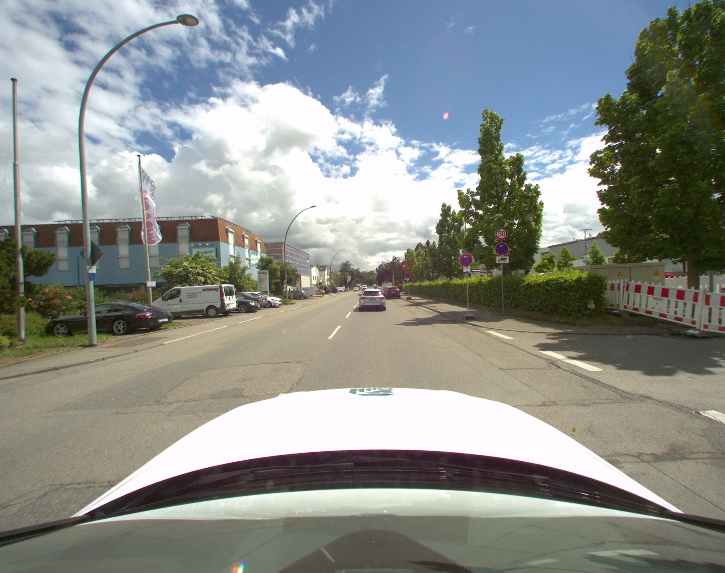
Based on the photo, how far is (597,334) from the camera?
7506 millimetres

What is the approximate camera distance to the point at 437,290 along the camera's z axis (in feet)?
89.9

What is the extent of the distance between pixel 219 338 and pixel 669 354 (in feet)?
38.4

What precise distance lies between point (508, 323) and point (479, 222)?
6214 millimetres

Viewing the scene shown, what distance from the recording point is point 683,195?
7210 millimetres

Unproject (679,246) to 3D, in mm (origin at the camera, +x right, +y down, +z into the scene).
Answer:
(9611, -1156, 8355)

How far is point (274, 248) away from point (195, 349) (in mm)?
59441

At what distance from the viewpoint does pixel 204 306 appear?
53.0ft

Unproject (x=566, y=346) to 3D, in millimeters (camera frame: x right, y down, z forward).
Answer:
(4772, 1452, 6501)

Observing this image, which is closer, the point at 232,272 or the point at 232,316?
the point at 232,316

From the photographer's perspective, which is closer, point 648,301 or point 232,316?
point 648,301

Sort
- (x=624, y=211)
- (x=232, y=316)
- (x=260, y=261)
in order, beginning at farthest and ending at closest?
(x=260, y=261), (x=232, y=316), (x=624, y=211)

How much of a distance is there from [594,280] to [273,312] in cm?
1863

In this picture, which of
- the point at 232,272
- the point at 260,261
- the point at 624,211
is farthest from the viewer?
the point at 260,261

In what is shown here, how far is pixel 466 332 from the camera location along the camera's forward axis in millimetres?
8952

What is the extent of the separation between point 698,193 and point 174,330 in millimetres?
18141

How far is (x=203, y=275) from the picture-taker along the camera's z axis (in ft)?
77.0

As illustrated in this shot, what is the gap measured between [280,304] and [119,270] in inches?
979

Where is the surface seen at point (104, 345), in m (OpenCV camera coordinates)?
(-8.51, 1.92, 8.76)

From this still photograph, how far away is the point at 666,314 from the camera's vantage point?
24.4 ft

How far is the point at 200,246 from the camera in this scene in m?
33.7

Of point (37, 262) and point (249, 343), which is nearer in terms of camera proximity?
point (249, 343)

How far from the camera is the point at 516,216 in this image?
45.7 feet
